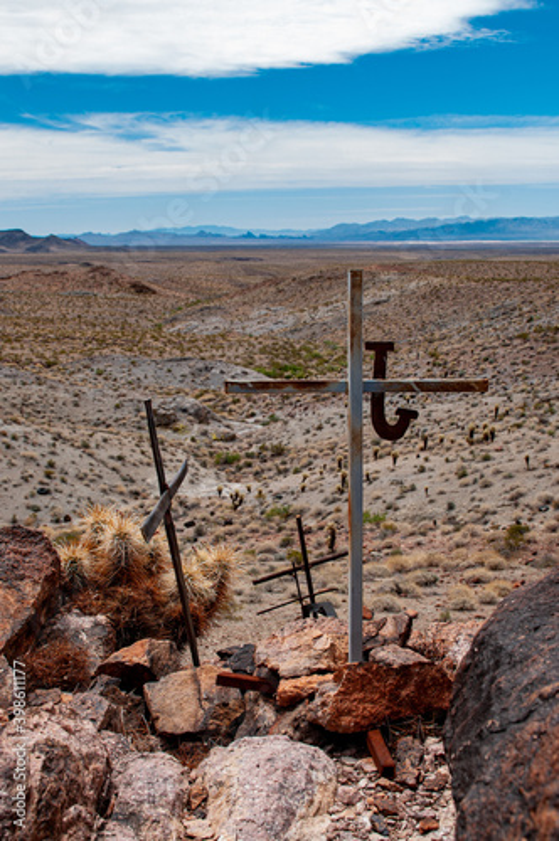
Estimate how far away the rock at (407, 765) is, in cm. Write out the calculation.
Endpoints: (411, 736), (403, 785)
Physical span ≈ 33.7 cm
Span in pixels = √((411 − 403)² + (785 − 736)²) = 50 px
Focal length ≈ 640 px
Distance from the camera = focal length × physical span / span in pixels = 640 × 33.7 / 50 = 431.4 cm
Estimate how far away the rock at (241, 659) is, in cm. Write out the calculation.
Endpoints: (248, 643), (248, 674)
Physical span ≈ 31.7 cm
Span in pixels = 674 − 643 = 31 px
Distance from the camera = focal length × physical span / span in pixels = 640 × 31.7 / 31 = 654.5 cm
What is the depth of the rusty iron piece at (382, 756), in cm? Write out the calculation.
Endpoints: (369, 730), (391, 778)
Physical span ≈ 35.5 cm
Span in pixels = √((391 − 369)² + (778 − 730)²) = 53 px
Distance from the camera = focal length × physical span / span in pixels = 640 × 35.5 / 53 = 428.7 cm
